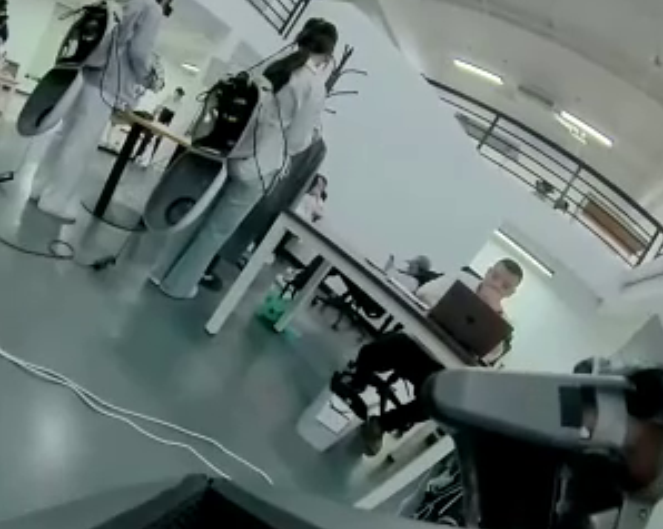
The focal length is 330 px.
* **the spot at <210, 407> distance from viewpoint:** 1.2 m.
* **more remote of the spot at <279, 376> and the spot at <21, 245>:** The spot at <279, 376>.
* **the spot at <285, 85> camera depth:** 1.4 m.
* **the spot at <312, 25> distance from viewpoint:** 1.6 m.
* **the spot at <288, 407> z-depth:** 1.6 m.
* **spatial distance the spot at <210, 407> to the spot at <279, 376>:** 0.6 m.
